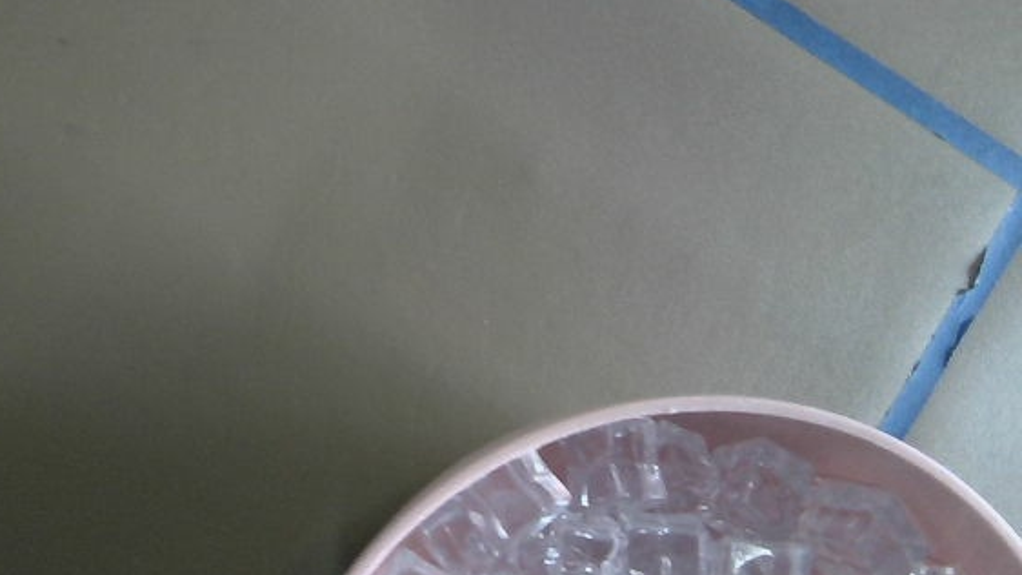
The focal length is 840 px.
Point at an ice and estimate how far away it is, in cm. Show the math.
Location: (764, 483)
Opposite edges: (763, 439), (763, 537)
Span in pixels = 537 - 439 = 98 px
True span ~ 2.7 cm
Distance = focal length * true span / span in pixels = 840 * 2.7 / 98 = 23.1 cm
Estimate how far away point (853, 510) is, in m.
0.231
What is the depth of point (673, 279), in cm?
29.0
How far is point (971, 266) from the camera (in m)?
0.298
